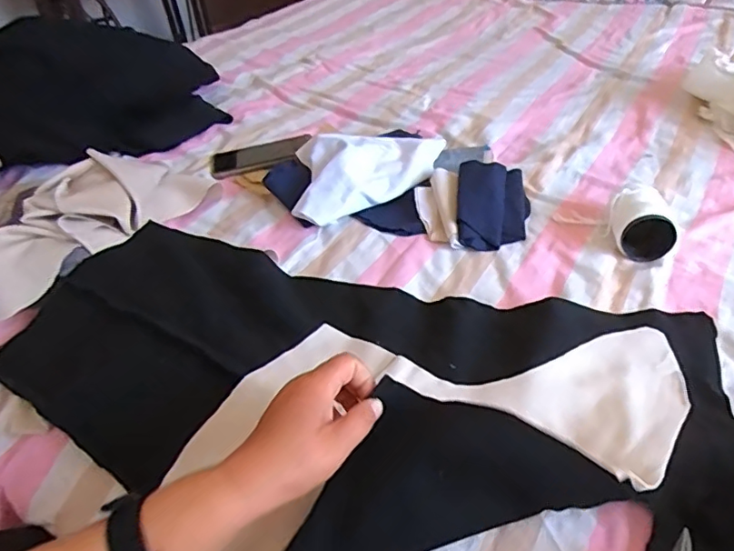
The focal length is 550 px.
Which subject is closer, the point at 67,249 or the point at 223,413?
the point at 223,413

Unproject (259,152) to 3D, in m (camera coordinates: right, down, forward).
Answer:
(-0.173, -0.202, 0.921)

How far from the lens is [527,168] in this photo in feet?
2.574

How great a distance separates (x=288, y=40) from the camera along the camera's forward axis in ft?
4.343

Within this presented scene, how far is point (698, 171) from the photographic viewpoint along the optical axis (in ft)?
2.519

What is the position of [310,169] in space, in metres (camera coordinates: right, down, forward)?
(-0.077, -0.149, 0.783)

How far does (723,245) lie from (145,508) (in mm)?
661

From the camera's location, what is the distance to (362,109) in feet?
3.368

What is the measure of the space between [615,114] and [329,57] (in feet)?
2.044

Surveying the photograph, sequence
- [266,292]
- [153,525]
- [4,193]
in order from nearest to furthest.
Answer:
[153,525]
[266,292]
[4,193]

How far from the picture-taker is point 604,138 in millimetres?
872

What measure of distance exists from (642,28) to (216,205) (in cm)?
110.9

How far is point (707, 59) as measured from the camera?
883mm

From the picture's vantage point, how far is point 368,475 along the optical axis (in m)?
0.416

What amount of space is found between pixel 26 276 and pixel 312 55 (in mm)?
794

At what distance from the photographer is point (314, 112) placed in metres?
1.012

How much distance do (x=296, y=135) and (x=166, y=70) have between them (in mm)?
524

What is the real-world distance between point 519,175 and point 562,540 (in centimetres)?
50.1

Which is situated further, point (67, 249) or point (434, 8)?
point (434, 8)

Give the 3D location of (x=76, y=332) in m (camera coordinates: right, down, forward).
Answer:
(-0.301, 0.059, 0.610)

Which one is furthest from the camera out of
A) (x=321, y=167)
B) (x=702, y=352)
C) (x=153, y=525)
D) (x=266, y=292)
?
(x=321, y=167)

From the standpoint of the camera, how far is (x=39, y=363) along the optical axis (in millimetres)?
597
